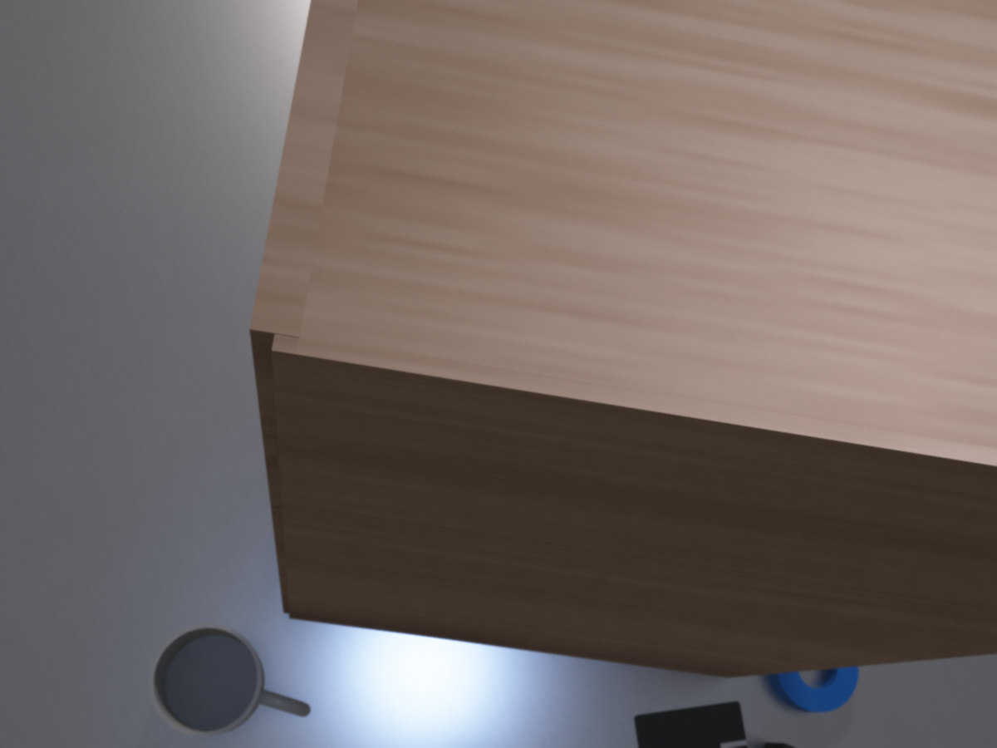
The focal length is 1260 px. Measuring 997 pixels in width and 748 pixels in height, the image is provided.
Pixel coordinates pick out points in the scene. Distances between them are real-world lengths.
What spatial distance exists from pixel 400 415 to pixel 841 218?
109 millimetres

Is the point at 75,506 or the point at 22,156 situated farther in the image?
the point at 22,156

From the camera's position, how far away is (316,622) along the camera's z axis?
943 mm

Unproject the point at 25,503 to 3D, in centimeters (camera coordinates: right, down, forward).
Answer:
(-35.2, 9.6, 93.6)

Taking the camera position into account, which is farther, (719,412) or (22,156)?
(22,156)

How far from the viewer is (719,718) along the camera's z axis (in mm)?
973

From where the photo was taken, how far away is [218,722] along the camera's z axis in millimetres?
913

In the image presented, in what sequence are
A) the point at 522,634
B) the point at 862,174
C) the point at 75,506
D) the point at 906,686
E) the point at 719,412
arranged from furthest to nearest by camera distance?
the point at 906,686 → the point at 75,506 → the point at 522,634 → the point at 862,174 → the point at 719,412

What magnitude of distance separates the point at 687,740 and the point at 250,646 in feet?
1.14

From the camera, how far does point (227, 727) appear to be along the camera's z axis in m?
0.84

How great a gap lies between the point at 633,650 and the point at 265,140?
1.684ft

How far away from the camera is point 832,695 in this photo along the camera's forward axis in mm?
973

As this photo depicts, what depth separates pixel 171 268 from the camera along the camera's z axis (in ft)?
3.28

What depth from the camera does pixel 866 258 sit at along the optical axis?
27.9 centimetres

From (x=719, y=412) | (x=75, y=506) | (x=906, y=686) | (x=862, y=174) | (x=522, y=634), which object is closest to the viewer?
(x=719, y=412)

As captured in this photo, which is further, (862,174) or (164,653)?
(164,653)

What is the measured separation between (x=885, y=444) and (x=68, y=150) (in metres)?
0.88

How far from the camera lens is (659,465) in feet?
1.02

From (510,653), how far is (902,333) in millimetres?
726

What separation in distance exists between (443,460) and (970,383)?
0.438 ft

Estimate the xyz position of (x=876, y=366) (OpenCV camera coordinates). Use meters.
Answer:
(0.082, -0.002, 0.273)

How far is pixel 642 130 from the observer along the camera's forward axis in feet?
0.92

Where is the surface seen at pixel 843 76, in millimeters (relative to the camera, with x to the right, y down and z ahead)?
(80, -69, 291)
